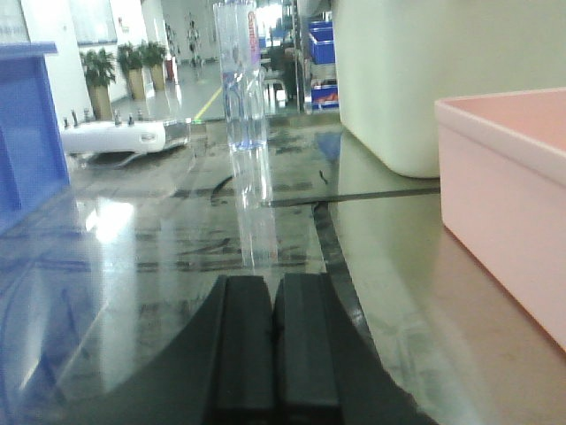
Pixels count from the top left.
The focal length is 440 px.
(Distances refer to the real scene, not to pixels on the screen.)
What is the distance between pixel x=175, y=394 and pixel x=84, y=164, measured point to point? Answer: Approximately 24.0 inches.
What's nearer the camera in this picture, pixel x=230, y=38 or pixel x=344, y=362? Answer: Pixel x=344, y=362.
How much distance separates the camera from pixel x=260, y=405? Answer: Approximately 2.8 inches.
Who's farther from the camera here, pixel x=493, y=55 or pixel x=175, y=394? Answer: Pixel x=493, y=55.
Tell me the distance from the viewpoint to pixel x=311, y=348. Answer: Approximately 3.2 inches.
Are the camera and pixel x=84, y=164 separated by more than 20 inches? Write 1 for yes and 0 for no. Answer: 1
